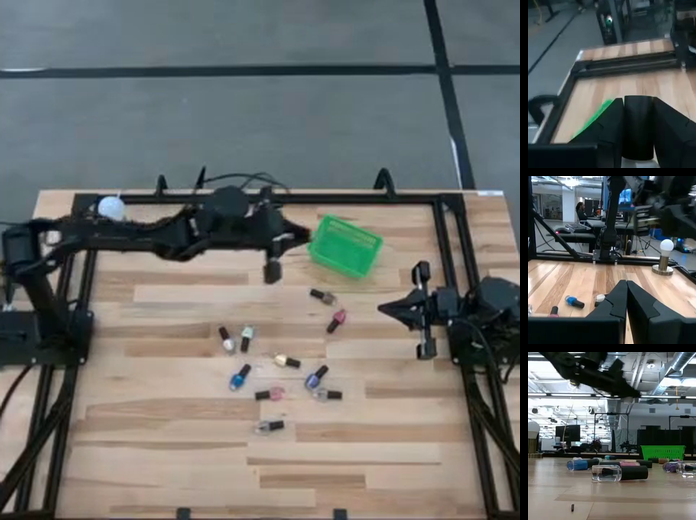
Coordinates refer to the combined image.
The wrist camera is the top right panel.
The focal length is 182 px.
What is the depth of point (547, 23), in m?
4.06
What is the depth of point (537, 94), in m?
2.02
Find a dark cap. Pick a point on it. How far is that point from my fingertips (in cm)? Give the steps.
Where the fingertips would meet: pixel (637, 104), depth ≈ 11.0 cm
Dark cap: pixel (639, 124), depth ≈ 8.9 cm
Ahead = object depth - fingertip depth = 8.9 - 11.0 = -2.1 cm
Right of the fingertips ≈ -0.1 cm
Down from the fingertips ≈ 0.6 cm
Distance = √(ahead² + right² + down²) = √((-2.1)² + (-0.1)² + 0.6²) = 2.2 cm
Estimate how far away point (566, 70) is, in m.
2.33
